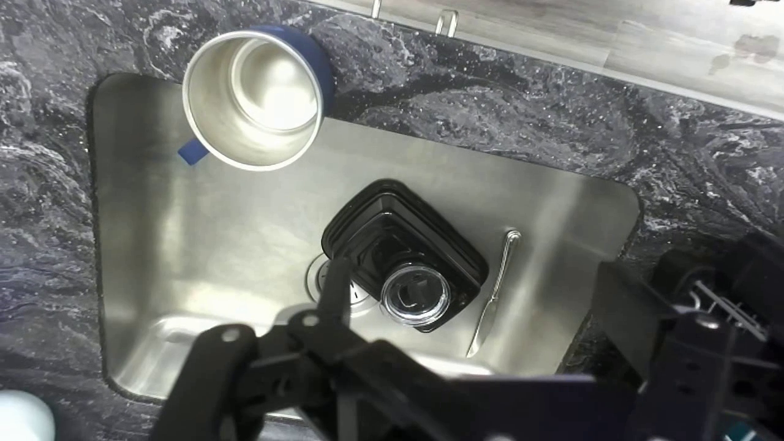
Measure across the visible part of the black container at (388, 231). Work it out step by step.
Physical span ≈ 13.6 cm
Edge pixels: (369, 294), (441, 217)
Span in pixels = √((441 − 369)² + (294 − 217)²) = 105 px
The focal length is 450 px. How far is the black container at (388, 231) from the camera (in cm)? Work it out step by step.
Distance from the camera = focal length × physical span ÷ span in pixels = 450 × 13.6 ÷ 105 = 58.3 cm
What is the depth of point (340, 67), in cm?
37.1
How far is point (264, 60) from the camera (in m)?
0.365
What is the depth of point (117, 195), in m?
0.485
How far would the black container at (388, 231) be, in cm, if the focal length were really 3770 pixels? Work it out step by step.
Distance from the camera = focal length × physical span ÷ span in pixels = 3770 × 13.6 ÷ 105 = 488.3 cm
